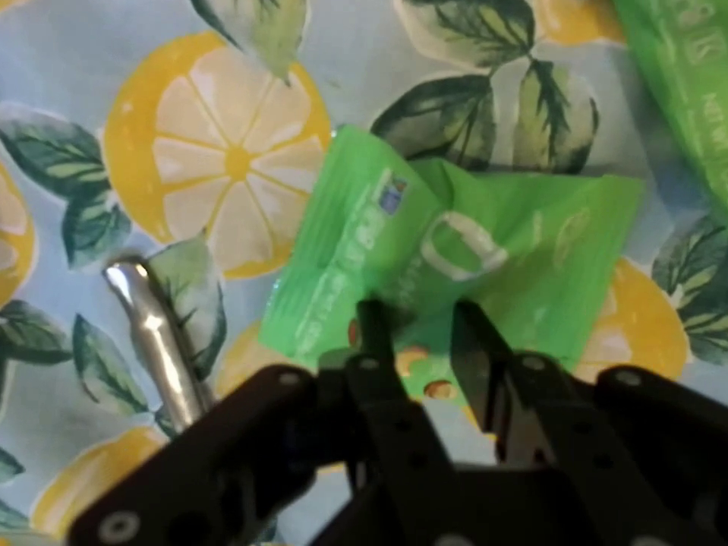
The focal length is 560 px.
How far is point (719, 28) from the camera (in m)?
0.129
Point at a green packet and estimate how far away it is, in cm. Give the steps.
Location: (425, 235)
Edges: (296, 239), (603, 297)
Span in pixels = sqrt((603 - 296)^2 + (297 - 239)^2) = 312 px
Physical span ≈ 8.8 cm
Distance = focal length * physical span / span in pixels = 560 * 8.8 / 312 = 15.8 cm
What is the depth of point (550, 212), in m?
0.150
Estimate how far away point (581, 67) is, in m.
0.154
